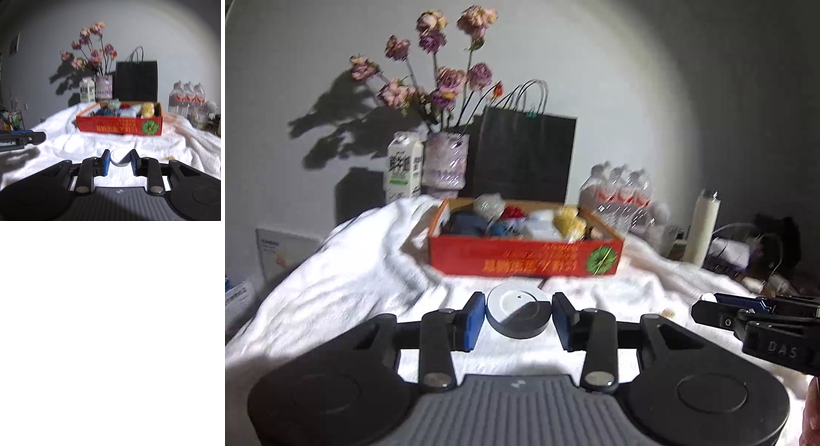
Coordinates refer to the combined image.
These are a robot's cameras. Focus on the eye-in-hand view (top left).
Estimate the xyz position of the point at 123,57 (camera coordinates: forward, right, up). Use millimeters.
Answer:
(791, 84, 356)

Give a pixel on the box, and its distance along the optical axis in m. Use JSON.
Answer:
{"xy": [119, 127], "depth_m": 0.437}

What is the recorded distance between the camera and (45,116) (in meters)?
1.285

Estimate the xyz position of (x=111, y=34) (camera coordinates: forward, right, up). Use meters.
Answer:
(0.789, -0.007, 0.548)

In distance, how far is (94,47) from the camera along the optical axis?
0.867m

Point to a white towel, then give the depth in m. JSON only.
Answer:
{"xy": [170, 149], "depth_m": 0.309}

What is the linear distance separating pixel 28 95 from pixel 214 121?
1.872 meters

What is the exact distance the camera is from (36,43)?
1.149m

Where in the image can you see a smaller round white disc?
(120, 157)

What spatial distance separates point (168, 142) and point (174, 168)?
1.082 ft

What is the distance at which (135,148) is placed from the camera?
1.089 ft

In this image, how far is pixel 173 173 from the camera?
6.9 cm

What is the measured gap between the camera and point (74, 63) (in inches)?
27.09

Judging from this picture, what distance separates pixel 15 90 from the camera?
1.535m

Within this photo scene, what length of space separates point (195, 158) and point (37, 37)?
5.616 ft

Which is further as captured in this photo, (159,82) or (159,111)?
(159,82)

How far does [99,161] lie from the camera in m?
0.100

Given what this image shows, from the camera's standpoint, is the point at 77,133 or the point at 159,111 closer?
the point at 77,133

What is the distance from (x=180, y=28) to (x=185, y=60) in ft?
0.717

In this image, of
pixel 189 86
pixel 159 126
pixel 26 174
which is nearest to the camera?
pixel 26 174
